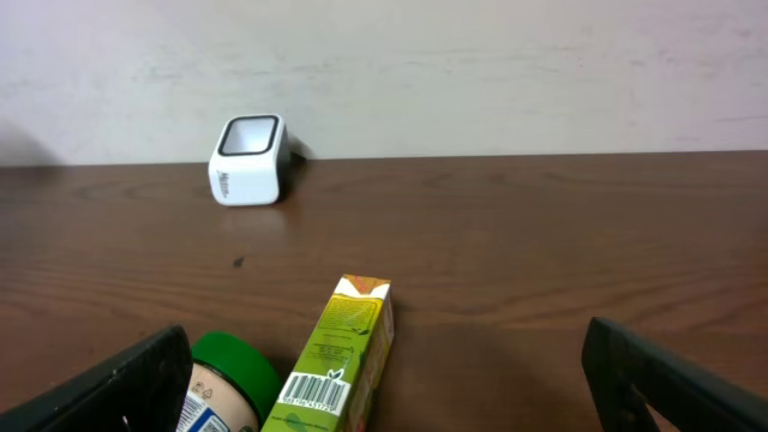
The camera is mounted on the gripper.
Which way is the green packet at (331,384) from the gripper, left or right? I'd say left.
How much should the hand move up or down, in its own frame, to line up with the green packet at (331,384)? Move the gripper 3.8 inches down.
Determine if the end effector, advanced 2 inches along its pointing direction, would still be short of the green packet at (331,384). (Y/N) Y
